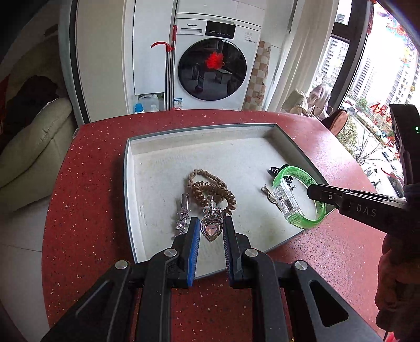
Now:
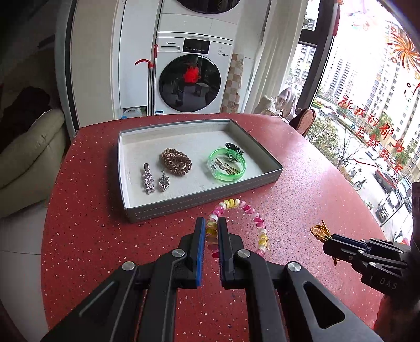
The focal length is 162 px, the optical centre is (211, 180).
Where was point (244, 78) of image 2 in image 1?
[270, 68]
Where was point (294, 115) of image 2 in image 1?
[326, 114]
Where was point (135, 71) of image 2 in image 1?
[152, 54]
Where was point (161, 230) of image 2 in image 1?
[192, 298]
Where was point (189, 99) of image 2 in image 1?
[210, 86]
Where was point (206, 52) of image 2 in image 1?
[231, 36]
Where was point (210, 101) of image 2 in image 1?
[233, 90]
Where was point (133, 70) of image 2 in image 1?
[149, 54]
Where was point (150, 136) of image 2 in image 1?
[171, 144]
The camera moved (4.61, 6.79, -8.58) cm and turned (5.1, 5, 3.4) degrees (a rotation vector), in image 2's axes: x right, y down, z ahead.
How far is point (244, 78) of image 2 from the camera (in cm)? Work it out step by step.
Match in image 1: (270, 68)
Lens distortion: too large to triangulate
Depth by eye ≈ 132.0 cm
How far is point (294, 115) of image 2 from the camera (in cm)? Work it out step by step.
Match in image 1: (326, 114)
Lens distortion: too large to triangulate
Depth by eye ≈ 93.3 cm
